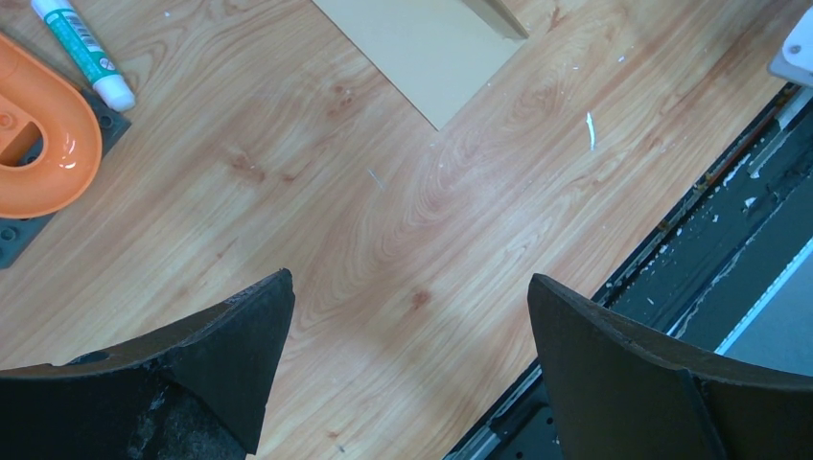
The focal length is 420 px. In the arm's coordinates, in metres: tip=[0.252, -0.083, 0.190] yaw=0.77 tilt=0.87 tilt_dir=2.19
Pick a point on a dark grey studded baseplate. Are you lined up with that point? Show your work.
Dark grey studded baseplate: pixel (18, 230)
Going straight down, the gripper lands at: (370, 247)
Error right in the image ≈ -0.234 m
Error up in the image ≈ 0.013 m
Image right, in the arm's axes = (cos(yaw), sin(yaw)) = (cos(0.77), sin(0.77)) = (0.718, 0.696)
Image up, in the arm's axes = (-sin(yaw), cos(yaw)) = (-0.696, 0.718)
Move = error right × image right + error up × image up = -0.234 × (0.718, 0.696) + 0.013 × (-0.696, 0.718) = (-0.177, -0.154) m
New position = tip + move = (0.252, -0.083) + (-0.177, -0.154) = (0.075, -0.237) m
Length of the move = √((-0.177)² + (-0.154)²) = 0.235 m
Lined up (within 0.02 m)? 0.235 ≥ 0.02, so no
